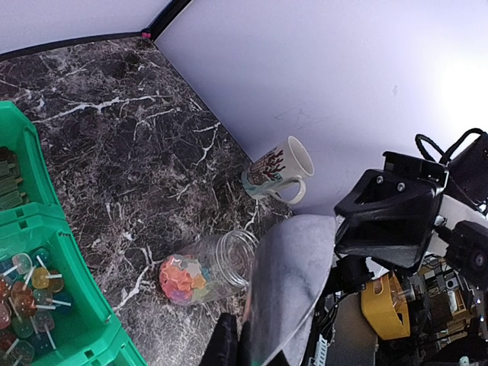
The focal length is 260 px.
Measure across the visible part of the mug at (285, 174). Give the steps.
Actual size ≈ 15.0 cm
Edge pixels: (254, 198), (309, 157)
Apparent size = √((309 - 254)² + (198 - 157)²) = 69 px
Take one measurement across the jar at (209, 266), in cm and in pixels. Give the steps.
Actual size ≈ 7.2 cm
Edge pixels: (203, 237), (216, 299)
Apparent size = √((216 - 203)² + (299 - 237)²) = 63 px
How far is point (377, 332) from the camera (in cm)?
75.7
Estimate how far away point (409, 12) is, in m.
0.414
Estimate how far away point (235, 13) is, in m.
0.546
